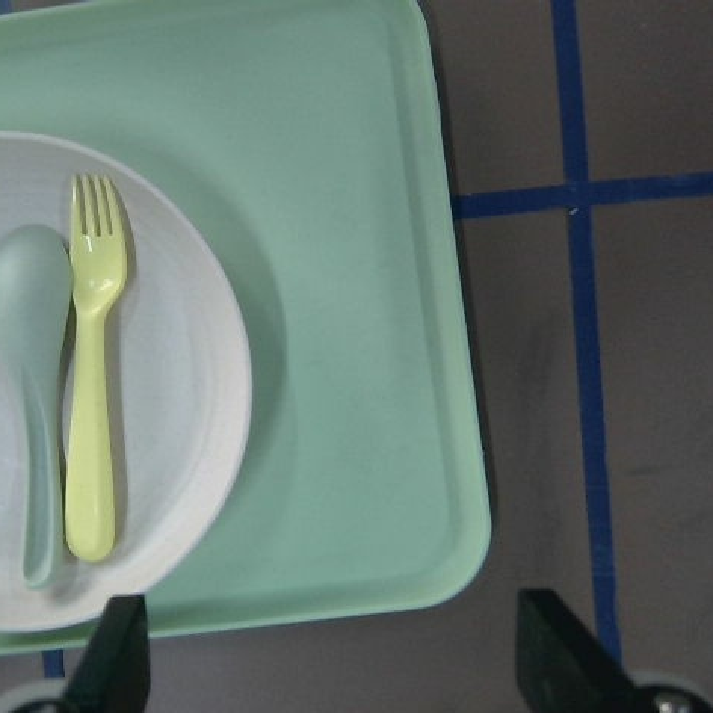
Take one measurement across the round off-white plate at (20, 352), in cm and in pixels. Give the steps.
Real span: about 20.1 cm
Endpoints: (20, 133), (20, 630)
Span in the image = 630 - 133 = 497 px
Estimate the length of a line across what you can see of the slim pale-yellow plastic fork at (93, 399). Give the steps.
Real span: about 15.9 cm
Endpoints: (88, 561), (100, 177)
Span in the image = sqrt((100 - 88)^2 + (561 - 177)^2) = 384 px
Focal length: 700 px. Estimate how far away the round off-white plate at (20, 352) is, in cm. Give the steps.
Depth = focal length * real span / span in the image = 700 * 20.1 / 497 = 28.3 cm
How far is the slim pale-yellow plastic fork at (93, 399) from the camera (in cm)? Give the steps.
Depth = focal length * real span / span in the image = 700 * 15.9 / 384 = 29.0 cm
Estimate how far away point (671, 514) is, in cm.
29.6
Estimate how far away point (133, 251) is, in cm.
29.2
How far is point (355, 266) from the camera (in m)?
0.30
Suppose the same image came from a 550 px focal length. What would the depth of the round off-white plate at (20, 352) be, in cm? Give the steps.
Depth = focal length * real span / span in the image = 550 * 20.1 / 497 = 22.2 cm
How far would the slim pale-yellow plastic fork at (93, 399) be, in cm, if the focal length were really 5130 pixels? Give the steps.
Depth = focal length * real span / span in the image = 5130 * 15.9 / 384 = 212.4 cm
